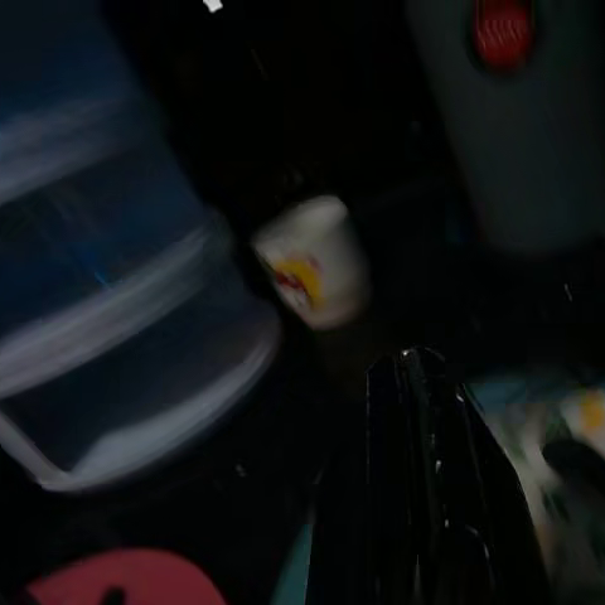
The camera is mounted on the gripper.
Q: Does the white cup at (309, 251) fit in 5 centimetres of space side to side?
A) No
B) Yes
A: A) No
